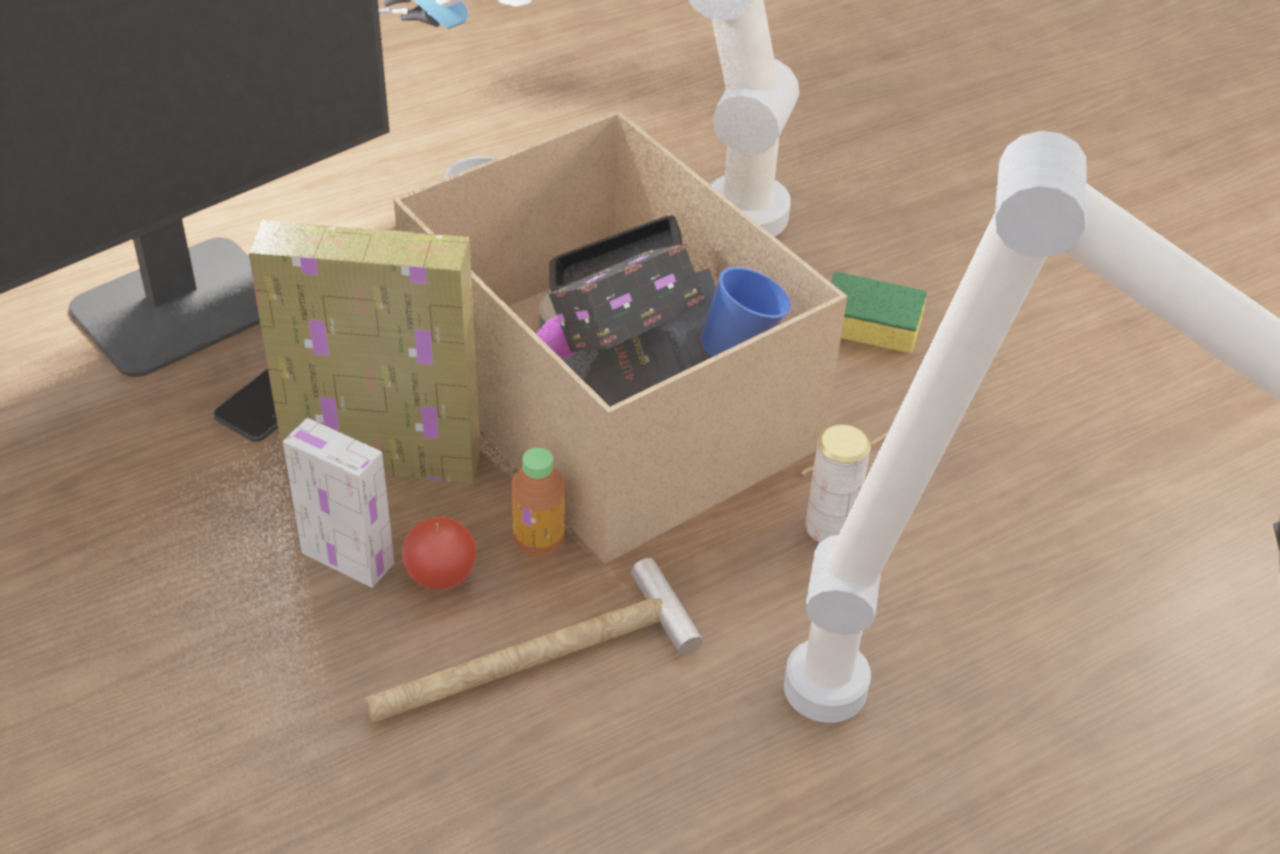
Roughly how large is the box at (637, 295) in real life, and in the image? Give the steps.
Actual size ≈ 14.8 cm
Edge pixels: (561, 328), (693, 271)
Size in pixels = √((693 − 561)² + (328 − 271)²) = 144 px
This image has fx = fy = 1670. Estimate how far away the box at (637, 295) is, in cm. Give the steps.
Depth = focal length × actual size ÷ size in pixels = 1670 × 14.8 ÷ 144 = 171.6 cm
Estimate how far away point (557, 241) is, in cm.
199.6
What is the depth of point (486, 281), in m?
1.962
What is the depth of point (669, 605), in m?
1.663
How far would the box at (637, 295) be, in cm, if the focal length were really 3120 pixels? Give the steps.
Depth = focal length × actual size ÷ size in pixels = 3120 × 14.8 ÷ 144 = 320.7 cm
